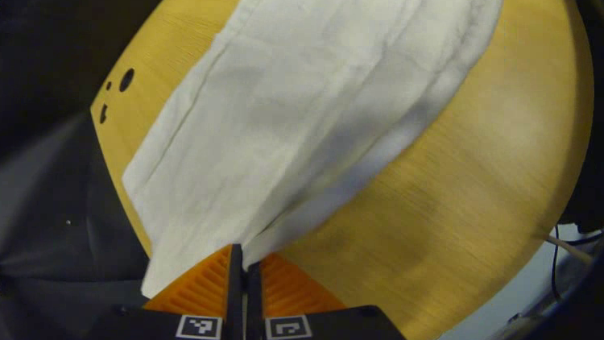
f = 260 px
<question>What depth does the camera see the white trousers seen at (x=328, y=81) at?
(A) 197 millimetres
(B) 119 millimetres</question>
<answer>A</answer>
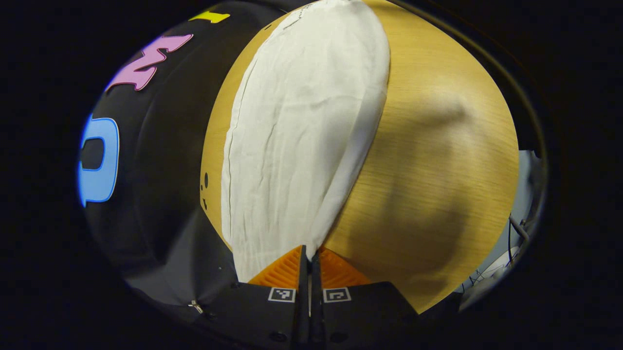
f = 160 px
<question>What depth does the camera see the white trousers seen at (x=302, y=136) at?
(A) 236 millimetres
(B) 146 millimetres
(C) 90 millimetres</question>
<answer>B</answer>
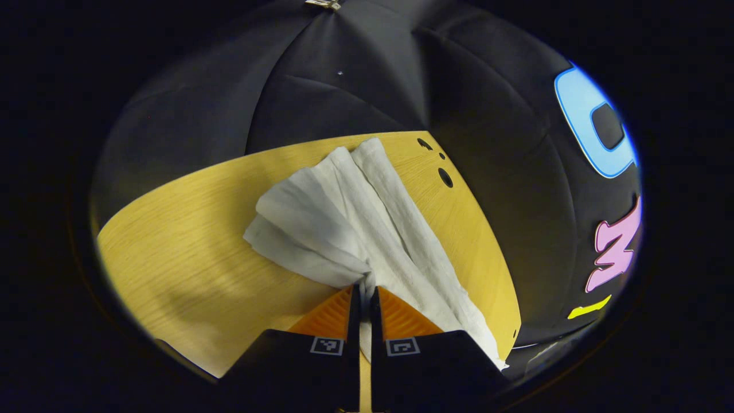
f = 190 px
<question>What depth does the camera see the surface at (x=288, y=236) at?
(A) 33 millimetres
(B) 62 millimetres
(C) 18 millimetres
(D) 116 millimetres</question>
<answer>D</answer>
